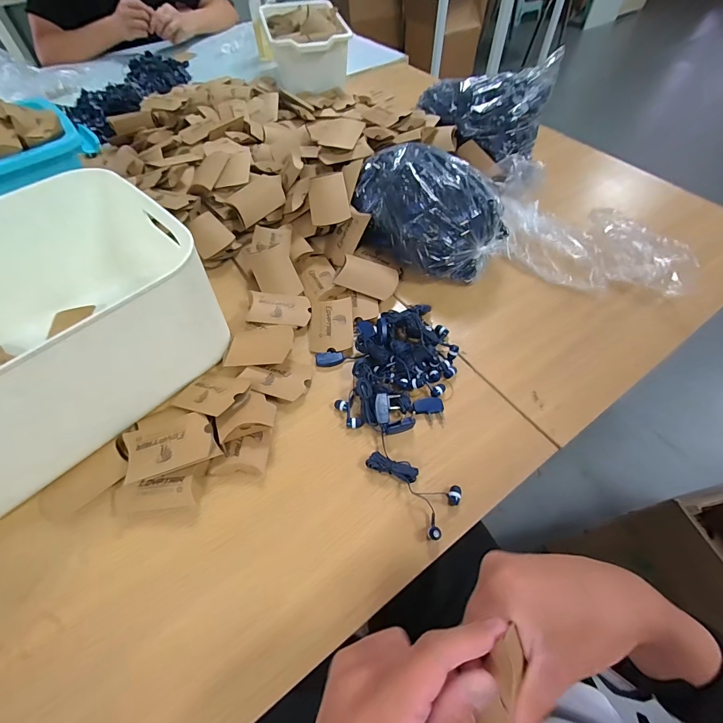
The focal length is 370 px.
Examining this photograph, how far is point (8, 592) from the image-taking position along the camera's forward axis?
33.5 centimetres

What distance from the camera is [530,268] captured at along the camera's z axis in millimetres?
570

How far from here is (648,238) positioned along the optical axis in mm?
537

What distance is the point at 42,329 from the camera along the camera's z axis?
0.523 metres

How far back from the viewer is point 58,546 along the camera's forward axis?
35.6 centimetres

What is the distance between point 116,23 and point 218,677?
5.441 feet

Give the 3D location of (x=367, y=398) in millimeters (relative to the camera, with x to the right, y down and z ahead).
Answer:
(7, 42, 422)

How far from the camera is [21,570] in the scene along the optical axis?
1.128 ft

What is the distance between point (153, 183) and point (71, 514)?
0.504 meters

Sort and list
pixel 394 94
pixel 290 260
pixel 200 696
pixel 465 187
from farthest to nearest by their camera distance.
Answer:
1. pixel 394 94
2. pixel 290 260
3. pixel 465 187
4. pixel 200 696

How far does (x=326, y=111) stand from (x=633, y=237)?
2.425ft

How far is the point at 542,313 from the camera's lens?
20.60 inches

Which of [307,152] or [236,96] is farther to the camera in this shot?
[236,96]

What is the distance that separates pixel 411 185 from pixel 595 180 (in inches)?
20.80

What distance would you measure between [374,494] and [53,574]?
0.311 meters

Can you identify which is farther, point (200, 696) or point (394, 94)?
point (394, 94)

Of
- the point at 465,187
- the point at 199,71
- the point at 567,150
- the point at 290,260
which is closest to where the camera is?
the point at 465,187

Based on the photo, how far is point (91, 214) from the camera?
501 mm

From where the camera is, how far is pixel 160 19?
1150 mm

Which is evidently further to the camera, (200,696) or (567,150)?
(567,150)

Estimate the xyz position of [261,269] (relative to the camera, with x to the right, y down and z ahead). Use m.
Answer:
(-0.146, -0.135, 0.539)

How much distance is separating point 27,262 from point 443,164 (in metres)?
0.574

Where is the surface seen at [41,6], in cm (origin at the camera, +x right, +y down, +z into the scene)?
(-100.0, -111.2, 115.1)
